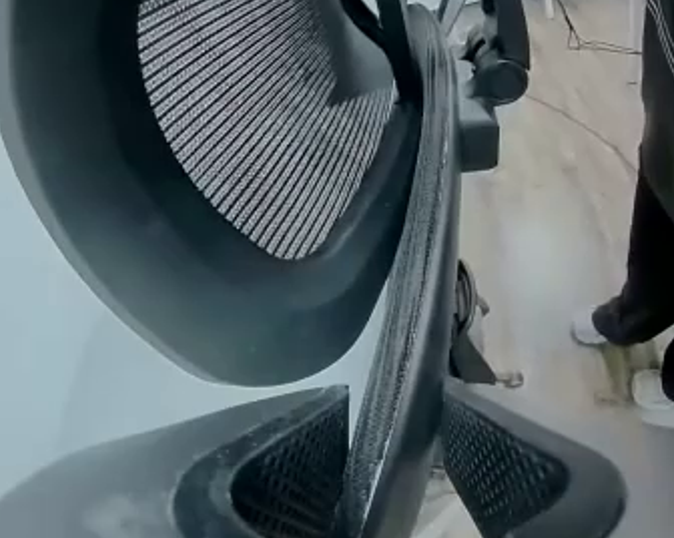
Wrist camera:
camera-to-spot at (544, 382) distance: 806mm
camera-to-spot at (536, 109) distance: 1322mm
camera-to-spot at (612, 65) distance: 1146mm
